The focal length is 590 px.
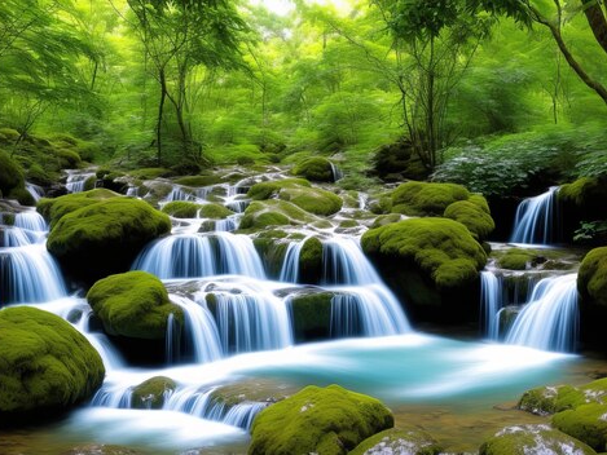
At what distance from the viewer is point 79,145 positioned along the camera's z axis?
1959cm

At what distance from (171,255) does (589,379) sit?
22.0 feet

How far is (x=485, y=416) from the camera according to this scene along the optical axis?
17.5ft

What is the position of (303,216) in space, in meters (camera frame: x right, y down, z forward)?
(0.00, -0.23, 12.32)

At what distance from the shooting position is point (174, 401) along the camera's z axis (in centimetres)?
607

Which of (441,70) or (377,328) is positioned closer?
(377,328)

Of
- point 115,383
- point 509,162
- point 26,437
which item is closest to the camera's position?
point 26,437

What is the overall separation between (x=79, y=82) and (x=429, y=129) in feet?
27.8

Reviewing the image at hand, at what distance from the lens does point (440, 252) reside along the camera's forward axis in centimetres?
930

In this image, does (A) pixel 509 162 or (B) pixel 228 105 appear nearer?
(A) pixel 509 162

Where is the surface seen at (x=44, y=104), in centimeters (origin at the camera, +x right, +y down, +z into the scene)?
(-776, -371, 1769)

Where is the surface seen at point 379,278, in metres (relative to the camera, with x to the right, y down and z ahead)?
(1.31, 0.87, 10.03)

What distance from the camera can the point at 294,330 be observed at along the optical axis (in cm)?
866

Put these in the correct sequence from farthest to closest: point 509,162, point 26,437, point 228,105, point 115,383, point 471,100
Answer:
1. point 228,105
2. point 471,100
3. point 509,162
4. point 115,383
5. point 26,437

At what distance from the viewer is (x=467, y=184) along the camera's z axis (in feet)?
43.3

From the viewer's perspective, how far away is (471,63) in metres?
15.7

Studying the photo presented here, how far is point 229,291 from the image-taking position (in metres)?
8.82

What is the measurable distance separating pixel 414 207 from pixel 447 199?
0.67 m

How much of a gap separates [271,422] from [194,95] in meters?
14.8

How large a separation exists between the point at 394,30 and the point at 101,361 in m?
4.83

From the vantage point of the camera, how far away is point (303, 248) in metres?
9.91

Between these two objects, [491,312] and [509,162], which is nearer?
[491,312]

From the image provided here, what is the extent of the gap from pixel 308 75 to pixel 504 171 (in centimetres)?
850
